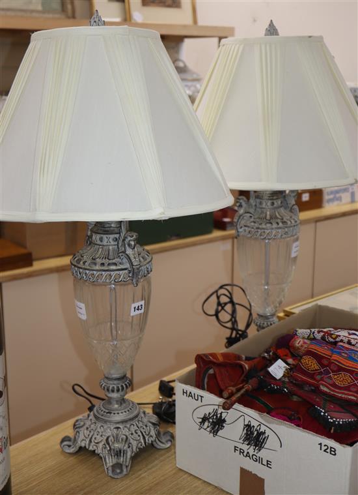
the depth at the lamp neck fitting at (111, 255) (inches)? The lamp neck fitting at (111, 255) sits about 61.2 in away.
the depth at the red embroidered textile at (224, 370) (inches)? The red embroidered textile at (224, 370) sits about 64.5 in away.
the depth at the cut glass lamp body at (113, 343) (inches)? The cut glass lamp body at (113, 343) sits about 63.8 in away.
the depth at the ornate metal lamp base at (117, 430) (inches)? The ornate metal lamp base at (117, 430) sits about 65.3 in away.
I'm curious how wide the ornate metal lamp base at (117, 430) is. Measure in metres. Close to 0.177 m.
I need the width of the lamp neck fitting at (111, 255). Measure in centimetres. About 12.9 cm, judging by the image.
